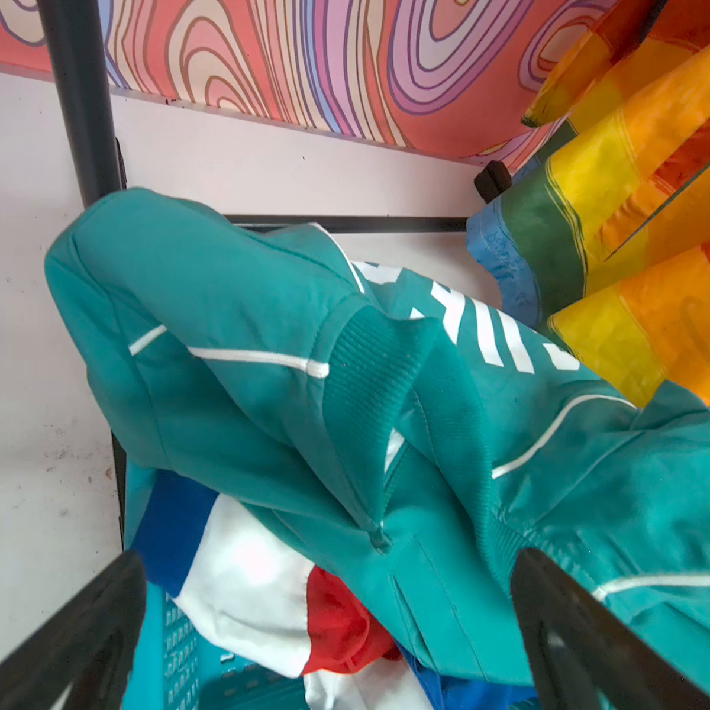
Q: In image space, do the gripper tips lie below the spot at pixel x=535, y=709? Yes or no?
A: no
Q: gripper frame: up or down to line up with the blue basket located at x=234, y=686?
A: down
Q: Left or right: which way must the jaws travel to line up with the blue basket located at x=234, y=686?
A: left
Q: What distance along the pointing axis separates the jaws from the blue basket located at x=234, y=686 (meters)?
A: approximately 0.081 m
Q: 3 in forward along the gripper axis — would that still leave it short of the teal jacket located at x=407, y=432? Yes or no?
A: yes
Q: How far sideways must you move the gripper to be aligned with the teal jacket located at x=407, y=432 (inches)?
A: 1.7 in right
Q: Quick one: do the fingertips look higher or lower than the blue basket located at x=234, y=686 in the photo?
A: higher
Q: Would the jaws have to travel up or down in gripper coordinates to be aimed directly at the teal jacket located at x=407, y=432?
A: down
